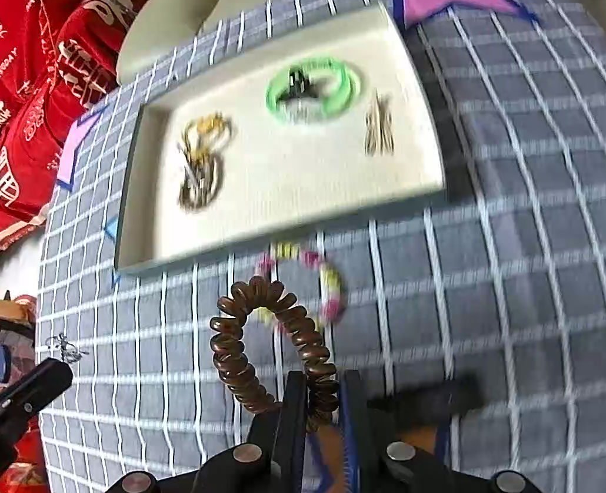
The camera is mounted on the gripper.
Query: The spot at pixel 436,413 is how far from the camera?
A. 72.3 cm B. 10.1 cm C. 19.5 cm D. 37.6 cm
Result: C. 19.5 cm
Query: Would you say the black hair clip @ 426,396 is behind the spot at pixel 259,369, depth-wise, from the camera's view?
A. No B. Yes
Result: A. No
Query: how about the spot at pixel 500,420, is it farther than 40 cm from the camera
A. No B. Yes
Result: A. No
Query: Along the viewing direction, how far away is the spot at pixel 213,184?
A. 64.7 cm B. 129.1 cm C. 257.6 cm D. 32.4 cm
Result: D. 32.4 cm
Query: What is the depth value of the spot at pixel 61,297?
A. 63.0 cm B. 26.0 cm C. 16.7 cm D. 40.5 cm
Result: D. 40.5 cm
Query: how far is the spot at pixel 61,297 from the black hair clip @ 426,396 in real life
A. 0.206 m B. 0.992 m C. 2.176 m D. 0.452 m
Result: D. 0.452 m
